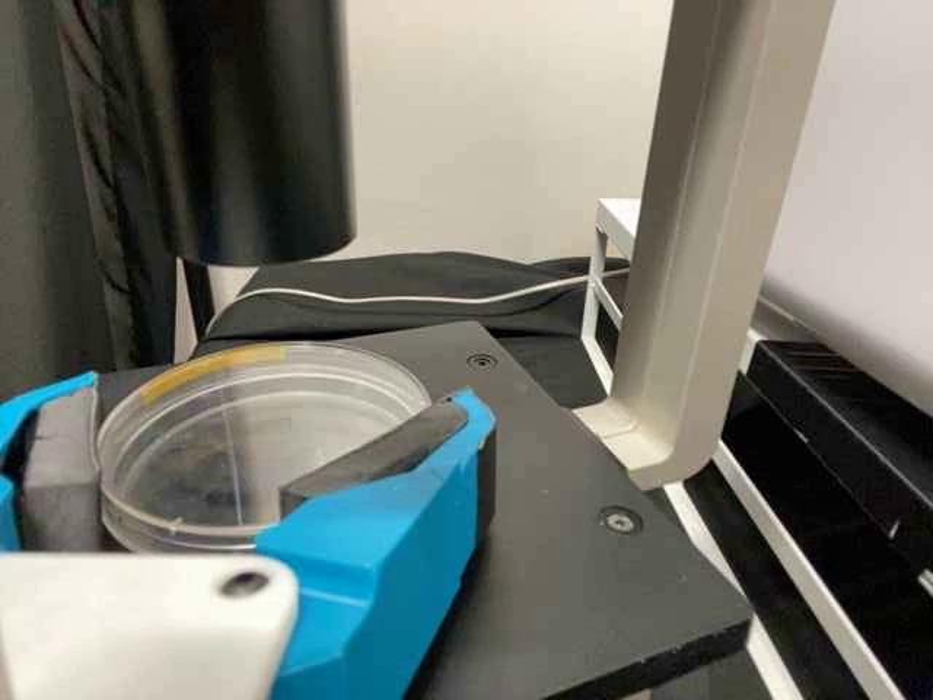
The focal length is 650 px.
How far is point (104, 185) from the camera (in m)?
0.781
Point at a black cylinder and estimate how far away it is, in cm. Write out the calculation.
Pixel: (238, 80)
Opposite edges: (140, 135), (349, 123)
Apparent size = √((349 − 140)² + (135 − 123)²) = 209 px
Physical size ≈ 4.2 cm
Depth = focal length × physical size / apparent size = 650 × 4.2 / 209 = 13.1 cm
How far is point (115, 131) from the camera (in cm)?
75.5
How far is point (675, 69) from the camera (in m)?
0.200
